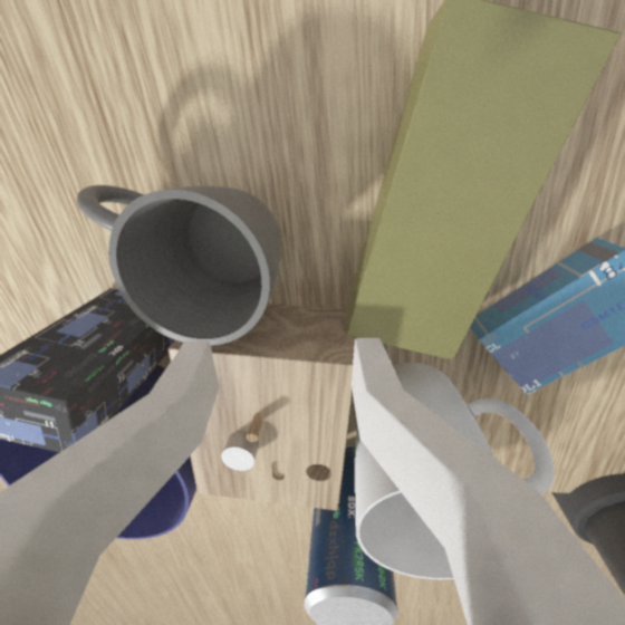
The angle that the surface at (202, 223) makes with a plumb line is 90°.
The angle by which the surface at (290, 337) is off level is 90°.
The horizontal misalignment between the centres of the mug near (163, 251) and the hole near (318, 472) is 16.6 cm.
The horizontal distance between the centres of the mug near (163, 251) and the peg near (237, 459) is 12.6 cm.
